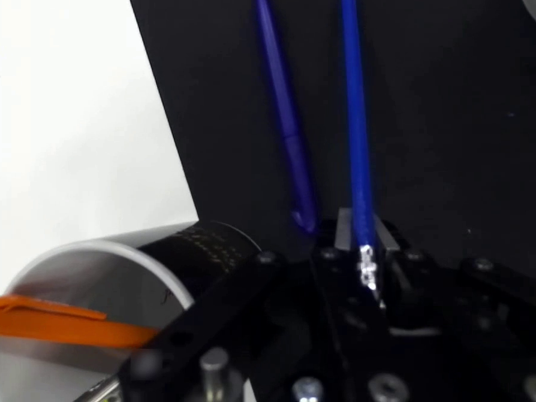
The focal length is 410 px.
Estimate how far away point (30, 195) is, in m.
0.263
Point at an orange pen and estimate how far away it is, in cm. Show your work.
Pixel: (59, 323)
Edges: (37, 340), (42, 300)
Size in the image = sqrt((42 - 37)**2 + (340 - 300)**2) = 40 px
Real size ~ 1.4 cm
Distance = focal length * real size / size in the image = 410 * 1.4 / 40 = 14.3 cm
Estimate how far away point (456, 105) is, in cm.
21.1
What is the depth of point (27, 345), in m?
0.159
